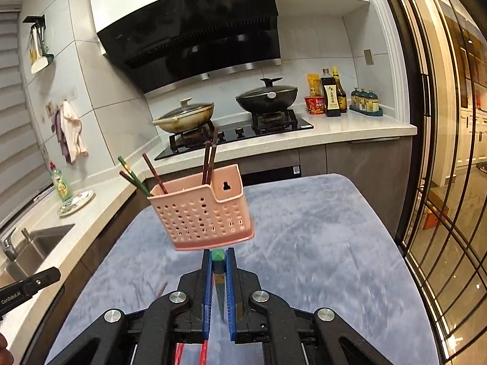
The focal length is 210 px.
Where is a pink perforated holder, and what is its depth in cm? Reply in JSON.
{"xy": [198, 215], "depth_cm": 40.7}
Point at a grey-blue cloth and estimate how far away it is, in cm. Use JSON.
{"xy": [319, 249], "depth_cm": 34.8}
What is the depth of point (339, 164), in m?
0.78
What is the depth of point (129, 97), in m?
1.06
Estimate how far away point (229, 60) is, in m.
1.01
